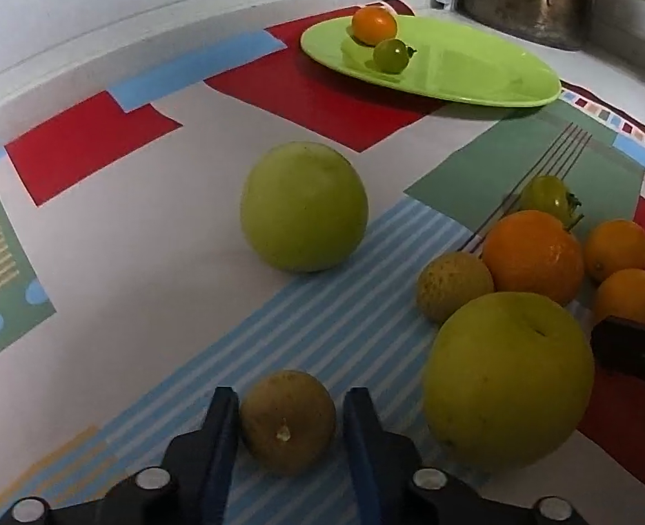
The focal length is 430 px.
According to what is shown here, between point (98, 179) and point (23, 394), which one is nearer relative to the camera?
point (23, 394)

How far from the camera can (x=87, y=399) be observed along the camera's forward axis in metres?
0.124

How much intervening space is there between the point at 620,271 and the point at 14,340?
247 millimetres

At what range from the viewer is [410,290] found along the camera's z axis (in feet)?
0.530

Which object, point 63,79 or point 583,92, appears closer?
point 63,79

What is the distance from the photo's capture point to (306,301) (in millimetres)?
157

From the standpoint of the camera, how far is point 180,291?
0.520 feet

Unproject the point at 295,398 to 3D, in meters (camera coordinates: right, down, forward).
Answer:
(-0.007, 0.035, 0.105)

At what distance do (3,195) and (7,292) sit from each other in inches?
3.59

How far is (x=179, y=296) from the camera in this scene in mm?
157

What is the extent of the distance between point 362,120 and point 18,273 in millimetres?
213

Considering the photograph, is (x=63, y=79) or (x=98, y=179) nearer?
(x=98, y=179)

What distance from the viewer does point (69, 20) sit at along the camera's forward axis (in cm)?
23.3

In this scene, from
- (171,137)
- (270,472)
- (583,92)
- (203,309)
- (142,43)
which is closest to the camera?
(270,472)

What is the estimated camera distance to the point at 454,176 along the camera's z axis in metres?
0.215

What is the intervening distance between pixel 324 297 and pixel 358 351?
0.085 feet

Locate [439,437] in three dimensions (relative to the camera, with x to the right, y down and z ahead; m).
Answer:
(0.031, 0.045, 0.101)

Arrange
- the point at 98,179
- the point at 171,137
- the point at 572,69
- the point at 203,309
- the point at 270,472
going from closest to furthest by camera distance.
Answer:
the point at 270,472 → the point at 203,309 → the point at 98,179 → the point at 171,137 → the point at 572,69

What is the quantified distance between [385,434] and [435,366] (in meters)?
0.021

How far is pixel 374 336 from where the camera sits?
0.481ft

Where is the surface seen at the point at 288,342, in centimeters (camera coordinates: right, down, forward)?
(-1.2, 2.7, 14.4)

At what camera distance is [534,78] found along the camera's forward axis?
305 mm

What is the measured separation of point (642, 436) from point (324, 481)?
0.396 feet
